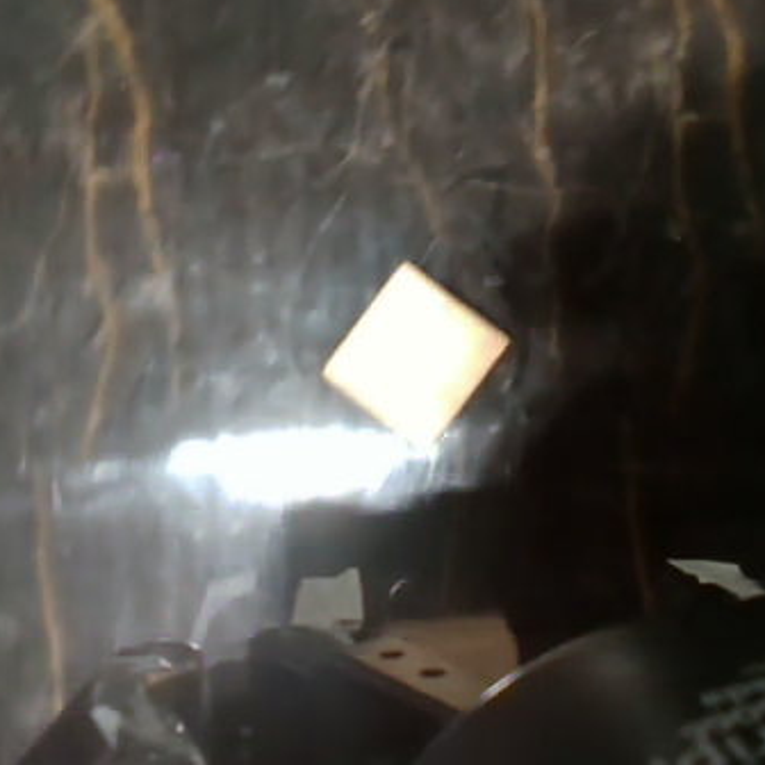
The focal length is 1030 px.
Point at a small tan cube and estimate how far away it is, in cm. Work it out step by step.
Location: (420, 351)
Edges: (373, 413), (456, 301)
Span in the image = √((456 − 373)² + (413 − 301)²) = 139 px
True span ≈ 3.0 cm
Depth = focal length × true span / span in the image = 1030 × 3.0 / 139 = 22.2 cm
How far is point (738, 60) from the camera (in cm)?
25.3
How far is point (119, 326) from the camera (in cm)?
26.1
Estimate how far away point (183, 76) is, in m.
0.262
